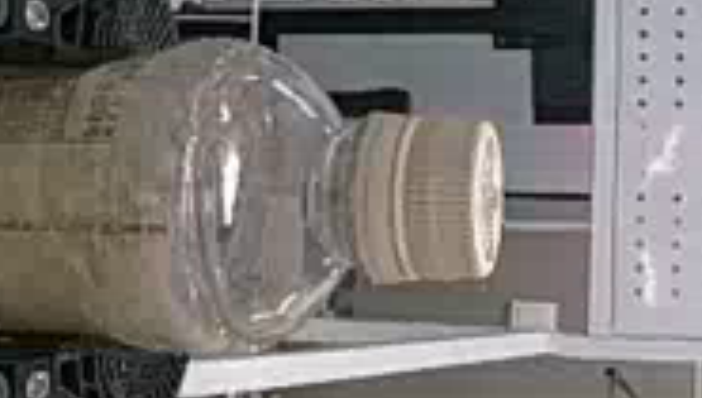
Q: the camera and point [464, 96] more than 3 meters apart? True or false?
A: False.
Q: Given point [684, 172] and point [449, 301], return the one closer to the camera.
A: Point [684, 172].
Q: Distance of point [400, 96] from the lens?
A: Approximately 1.80 meters.
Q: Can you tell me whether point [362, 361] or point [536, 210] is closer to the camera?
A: Point [362, 361].
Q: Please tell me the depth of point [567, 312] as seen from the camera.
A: Approximately 2.10 meters.
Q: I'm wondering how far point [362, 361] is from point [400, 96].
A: Approximately 1.41 meters.
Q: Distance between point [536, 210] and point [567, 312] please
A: Approximately 0.29 meters.
